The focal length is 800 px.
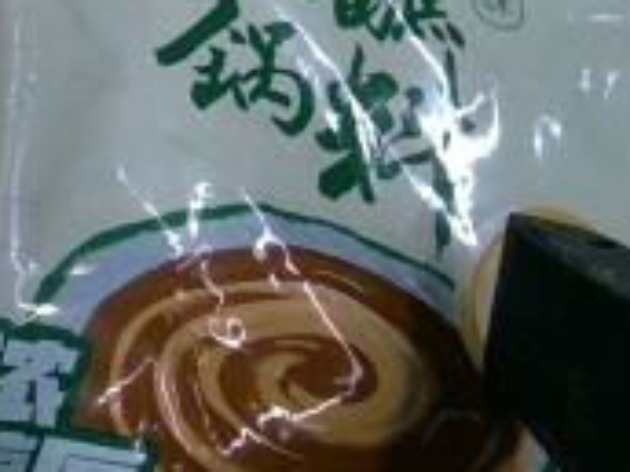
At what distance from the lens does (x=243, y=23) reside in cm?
10.0

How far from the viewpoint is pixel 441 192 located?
10.4 cm

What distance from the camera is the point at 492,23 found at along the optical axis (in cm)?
13.1

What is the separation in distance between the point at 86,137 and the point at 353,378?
4.0 centimetres

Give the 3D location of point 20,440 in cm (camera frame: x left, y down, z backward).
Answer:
(2.9, 2.1, -7.6)

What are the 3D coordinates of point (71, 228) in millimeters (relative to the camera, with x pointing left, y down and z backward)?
(27, -1, -85)

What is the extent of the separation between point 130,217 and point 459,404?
0.04 metres

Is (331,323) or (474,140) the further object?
(474,140)

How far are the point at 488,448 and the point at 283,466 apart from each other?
0.081 feet

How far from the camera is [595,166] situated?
0.13 meters

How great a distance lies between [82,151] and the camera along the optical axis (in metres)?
0.09

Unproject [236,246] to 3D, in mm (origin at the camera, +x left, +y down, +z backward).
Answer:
(9, 1, -89)

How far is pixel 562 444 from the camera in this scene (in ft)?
0.28

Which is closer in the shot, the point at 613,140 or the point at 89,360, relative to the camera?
the point at 89,360

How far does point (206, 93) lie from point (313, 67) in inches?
0.64

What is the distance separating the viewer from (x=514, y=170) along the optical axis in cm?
12.5

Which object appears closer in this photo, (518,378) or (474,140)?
(518,378)

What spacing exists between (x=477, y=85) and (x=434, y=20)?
12mm

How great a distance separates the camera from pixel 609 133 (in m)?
0.14

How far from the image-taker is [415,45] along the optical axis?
12.3 cm
